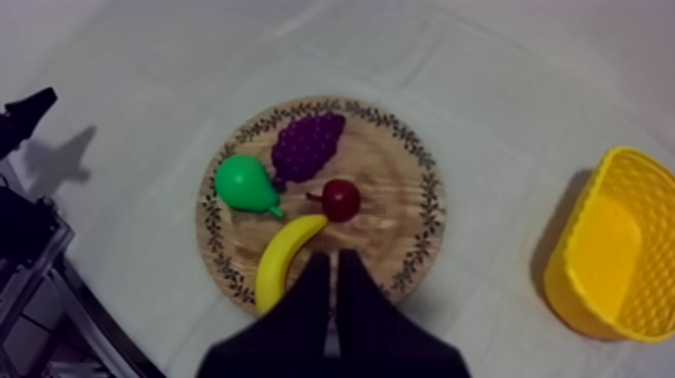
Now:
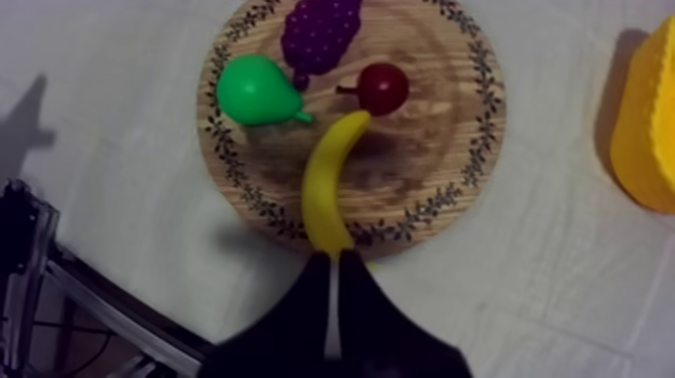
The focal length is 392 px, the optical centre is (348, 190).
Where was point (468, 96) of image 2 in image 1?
[412, 217]
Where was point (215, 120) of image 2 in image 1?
[211, 198]
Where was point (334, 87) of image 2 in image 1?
[305, 193]
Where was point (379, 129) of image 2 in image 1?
[333, 233]
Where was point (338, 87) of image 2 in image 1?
[307, 194]
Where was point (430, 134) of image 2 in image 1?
[374, 243]
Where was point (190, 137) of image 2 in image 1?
[189, 207]
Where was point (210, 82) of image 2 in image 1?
[214, 170]
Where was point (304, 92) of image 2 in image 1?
[283, 194]
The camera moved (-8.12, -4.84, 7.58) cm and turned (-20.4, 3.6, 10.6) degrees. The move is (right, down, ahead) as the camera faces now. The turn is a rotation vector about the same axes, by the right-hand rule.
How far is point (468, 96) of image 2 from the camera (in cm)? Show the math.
Match in image 1: (412, 217)
Lens distortion: too large to triangulate
Depth ≈ 36.4 cm
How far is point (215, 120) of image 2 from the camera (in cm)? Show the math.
Match in image 1: (211, 198)
Lens distortion: too large to triangulate
Depth ≈ 36.3 cm
